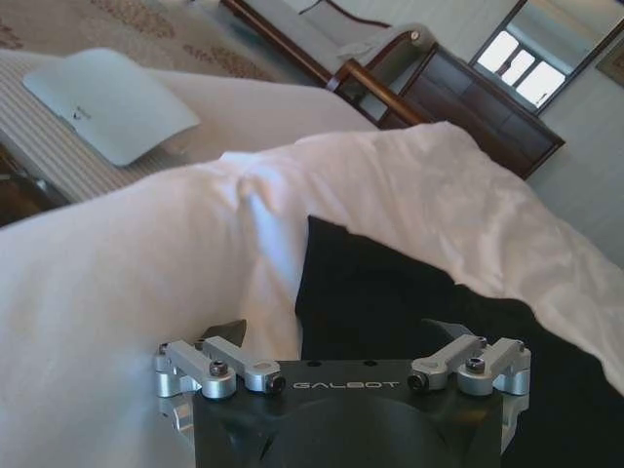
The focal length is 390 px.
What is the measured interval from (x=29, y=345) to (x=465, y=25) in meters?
3.594

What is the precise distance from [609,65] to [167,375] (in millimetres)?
3594

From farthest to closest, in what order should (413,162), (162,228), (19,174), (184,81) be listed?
1. (184,81)
2. (413,162)
3. (19,174)
4. (162,228)

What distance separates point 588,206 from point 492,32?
1548mm

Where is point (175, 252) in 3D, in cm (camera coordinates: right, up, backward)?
(-6.6, -0.6, -18.3)

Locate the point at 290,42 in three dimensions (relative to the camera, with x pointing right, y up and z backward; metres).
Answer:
(-0.185, 1.488, -2.892)

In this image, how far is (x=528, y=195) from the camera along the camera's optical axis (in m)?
1.223

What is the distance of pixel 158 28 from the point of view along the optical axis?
2.235m

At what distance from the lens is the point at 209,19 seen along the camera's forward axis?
301.3cm

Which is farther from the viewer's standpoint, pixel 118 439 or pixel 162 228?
pixel 162 228

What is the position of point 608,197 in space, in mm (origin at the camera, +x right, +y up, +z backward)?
(2268, 324, -2946)

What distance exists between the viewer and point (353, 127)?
137.3 cm

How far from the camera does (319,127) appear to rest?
114.1 cm

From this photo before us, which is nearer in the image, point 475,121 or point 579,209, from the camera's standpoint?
point 475,121

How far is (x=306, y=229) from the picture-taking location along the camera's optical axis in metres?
0.274

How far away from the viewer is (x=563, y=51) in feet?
9.189

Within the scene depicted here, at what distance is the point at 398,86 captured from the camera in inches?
123.52

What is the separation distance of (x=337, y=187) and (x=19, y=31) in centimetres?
170.2

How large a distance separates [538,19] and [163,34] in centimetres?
262.6

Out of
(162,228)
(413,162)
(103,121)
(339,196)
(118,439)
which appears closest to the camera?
(118,439)

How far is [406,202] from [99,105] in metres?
0.427

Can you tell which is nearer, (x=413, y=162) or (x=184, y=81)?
(x=413, y=162)

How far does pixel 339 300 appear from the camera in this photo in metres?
0.263
